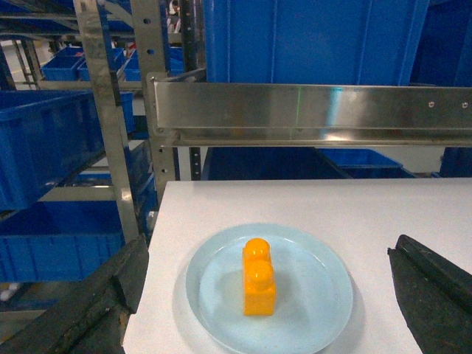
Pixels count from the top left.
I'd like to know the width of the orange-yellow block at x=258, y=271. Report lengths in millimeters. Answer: It's about 30 mm across.
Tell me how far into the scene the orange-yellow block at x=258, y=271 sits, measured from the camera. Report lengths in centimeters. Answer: 28.7 cm, roughly.
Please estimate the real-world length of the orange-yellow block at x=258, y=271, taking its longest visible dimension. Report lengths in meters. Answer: Estimated 0.077 m.
